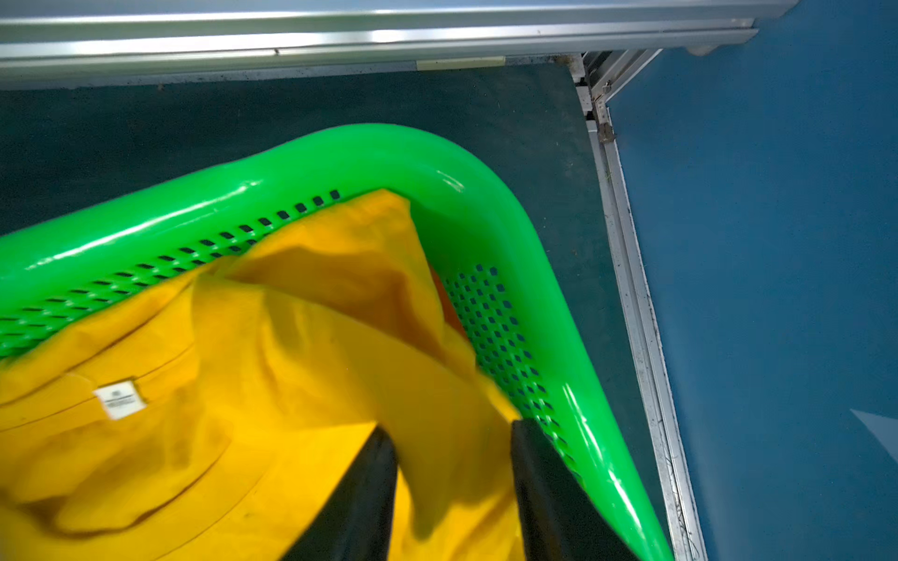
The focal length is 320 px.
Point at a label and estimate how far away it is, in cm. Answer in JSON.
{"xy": [119, 398], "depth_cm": 15.2}
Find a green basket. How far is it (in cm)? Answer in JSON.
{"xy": [89, 258], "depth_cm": 12.0}
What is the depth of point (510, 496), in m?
0.10
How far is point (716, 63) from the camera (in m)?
0.22
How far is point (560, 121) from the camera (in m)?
0.26
